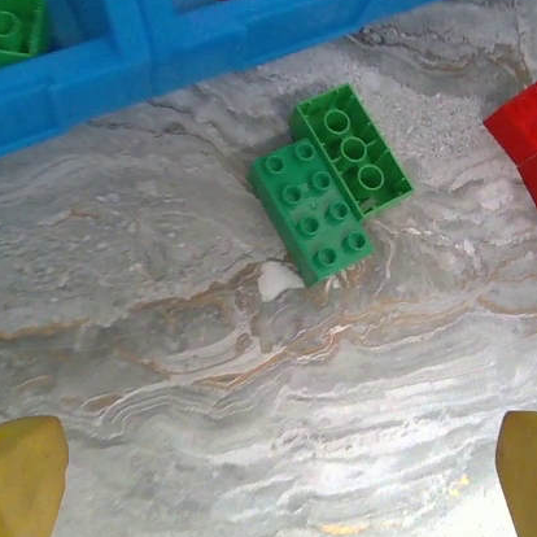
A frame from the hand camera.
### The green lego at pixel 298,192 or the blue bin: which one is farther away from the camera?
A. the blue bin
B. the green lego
B

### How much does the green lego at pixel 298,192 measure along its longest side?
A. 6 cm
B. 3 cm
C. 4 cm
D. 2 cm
A

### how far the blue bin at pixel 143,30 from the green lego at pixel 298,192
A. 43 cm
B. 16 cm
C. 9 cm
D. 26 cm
C

